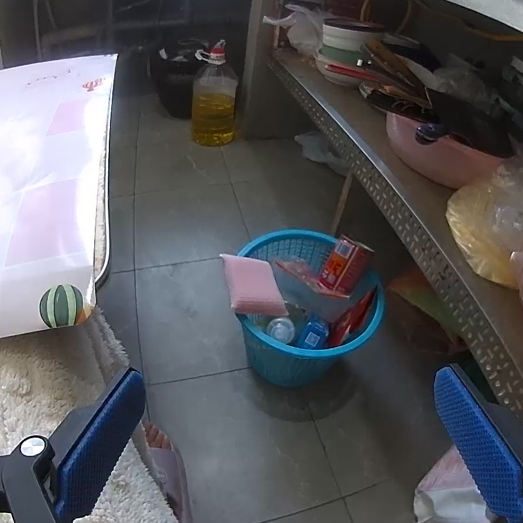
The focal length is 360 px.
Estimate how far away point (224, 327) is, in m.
0.745
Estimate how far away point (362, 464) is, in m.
0.596
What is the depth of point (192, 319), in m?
0.742
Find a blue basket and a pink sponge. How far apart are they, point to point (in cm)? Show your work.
Blue basket: pixel (267, 363), depth: about 60.1 cm
Pink sponge: pixel (251, 281), depth: about 53.8 cm
Offset across the image: about 14.3 cm
Depth offset = 60.1 - 53.8 = 6.3 cm
Distance = sqrt(offset across the image^2 + depth offset^2) = sqrt(14.3^2 + 6.3^2) = 15.6 cm
